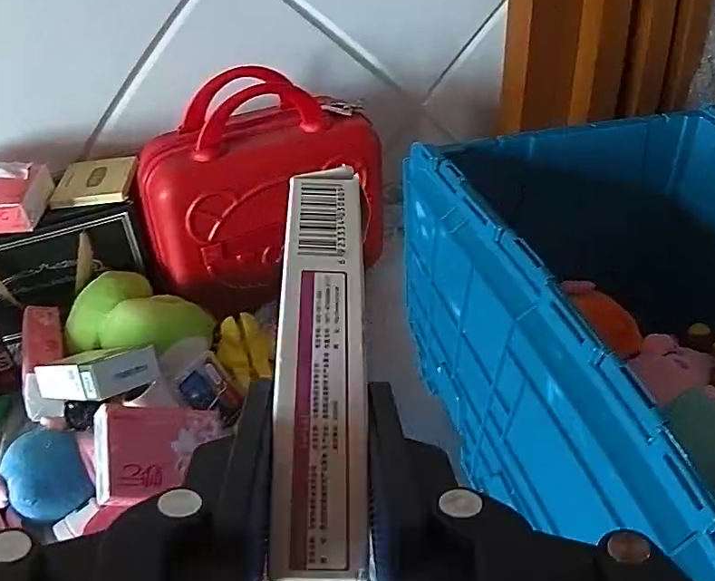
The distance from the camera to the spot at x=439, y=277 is 45.7 cm.
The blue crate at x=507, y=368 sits 36.7 cm from the camera.
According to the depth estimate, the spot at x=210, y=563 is 7.3 cm from the camera.
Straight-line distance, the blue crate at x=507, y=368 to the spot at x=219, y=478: 30.4 cm.
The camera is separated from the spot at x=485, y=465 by 43.9 cm.
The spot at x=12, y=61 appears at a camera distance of 58.0 cm.
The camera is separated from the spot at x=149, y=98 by 70.7 cm.
